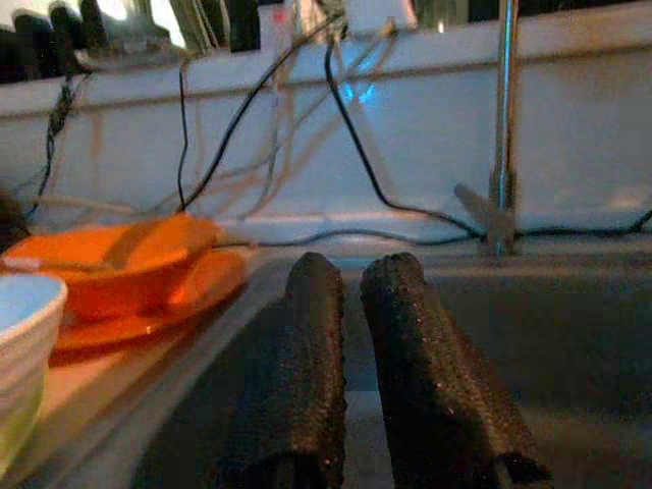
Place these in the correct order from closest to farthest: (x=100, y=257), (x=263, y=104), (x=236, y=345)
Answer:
(x=236, y=345) < (x=100, y=257) < (x=263, y=104)

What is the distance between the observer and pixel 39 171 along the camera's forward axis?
0.587 meters

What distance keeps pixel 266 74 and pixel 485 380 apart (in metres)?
0.443

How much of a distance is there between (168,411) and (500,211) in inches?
12.89

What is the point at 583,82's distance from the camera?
409 mm

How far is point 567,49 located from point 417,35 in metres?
0.147

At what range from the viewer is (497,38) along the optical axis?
15.86 inches

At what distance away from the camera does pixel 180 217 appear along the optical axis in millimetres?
448

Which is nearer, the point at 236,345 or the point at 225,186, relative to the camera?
the point at 236,345

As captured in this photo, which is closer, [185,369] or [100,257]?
[185,369]

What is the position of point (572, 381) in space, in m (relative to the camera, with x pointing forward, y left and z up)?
(0.391, -0.238, -0.138)

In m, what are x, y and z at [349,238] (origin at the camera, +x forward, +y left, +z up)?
(0.505, -0.030, 0.000)

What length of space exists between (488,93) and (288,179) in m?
0.245

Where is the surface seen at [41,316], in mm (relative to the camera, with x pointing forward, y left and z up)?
(165, 116, -32)

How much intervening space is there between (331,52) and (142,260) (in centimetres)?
29.8

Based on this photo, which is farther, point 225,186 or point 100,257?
point 225,186

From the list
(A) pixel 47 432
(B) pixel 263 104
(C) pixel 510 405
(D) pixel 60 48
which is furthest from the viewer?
(D) pixel 60 48

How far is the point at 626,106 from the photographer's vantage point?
40.8 centimetres

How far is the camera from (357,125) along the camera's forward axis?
18.30 inches

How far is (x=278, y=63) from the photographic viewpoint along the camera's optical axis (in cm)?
44.7

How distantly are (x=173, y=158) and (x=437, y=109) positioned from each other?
1.076 ft

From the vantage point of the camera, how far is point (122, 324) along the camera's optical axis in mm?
311

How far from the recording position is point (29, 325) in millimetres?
159
